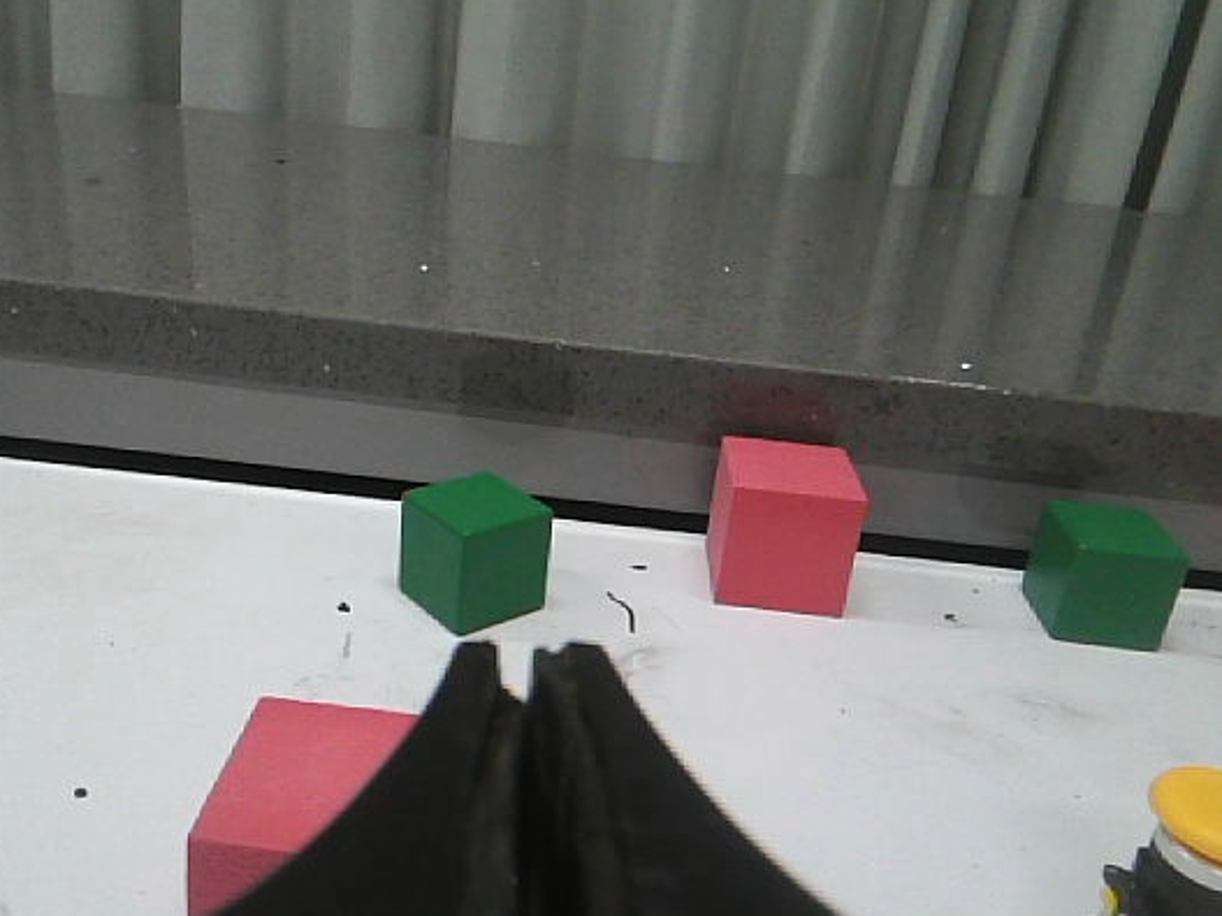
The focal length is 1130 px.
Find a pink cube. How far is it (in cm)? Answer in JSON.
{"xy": [789, 504], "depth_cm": 50.0}
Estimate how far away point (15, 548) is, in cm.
51.3
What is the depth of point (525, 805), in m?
0.10
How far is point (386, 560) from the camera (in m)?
0.53
